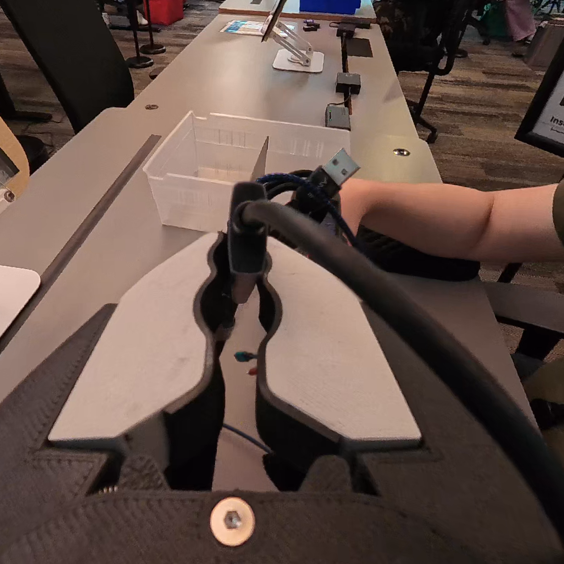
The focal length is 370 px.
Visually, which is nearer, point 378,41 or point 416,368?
point 416,368

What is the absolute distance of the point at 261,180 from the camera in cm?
30.1

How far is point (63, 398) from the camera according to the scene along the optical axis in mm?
68

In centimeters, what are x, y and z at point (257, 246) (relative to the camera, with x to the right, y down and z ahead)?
(-0.8, -1.0, 10.3)

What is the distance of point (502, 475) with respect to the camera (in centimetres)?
6.4

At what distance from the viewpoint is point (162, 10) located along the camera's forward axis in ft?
12.63

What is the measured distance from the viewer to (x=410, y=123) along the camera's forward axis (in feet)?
3.23

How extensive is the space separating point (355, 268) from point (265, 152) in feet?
1.94

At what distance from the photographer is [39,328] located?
0.41 m

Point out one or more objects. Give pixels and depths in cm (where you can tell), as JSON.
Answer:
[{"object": "thick black cable", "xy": [400, 320]}, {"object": "table", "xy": [223, 77], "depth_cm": 113.2}, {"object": "grey plug", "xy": [245, 243], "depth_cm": 10.2}]

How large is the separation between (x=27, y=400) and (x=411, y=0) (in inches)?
92.91

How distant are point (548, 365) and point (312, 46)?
4.483ft

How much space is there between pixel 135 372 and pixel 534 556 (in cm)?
6.9

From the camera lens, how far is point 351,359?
0.08 metres

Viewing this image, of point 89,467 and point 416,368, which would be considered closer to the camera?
point 89,467

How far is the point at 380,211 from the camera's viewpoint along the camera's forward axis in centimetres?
48.9

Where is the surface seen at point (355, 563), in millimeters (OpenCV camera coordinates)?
(9, 35, 49)
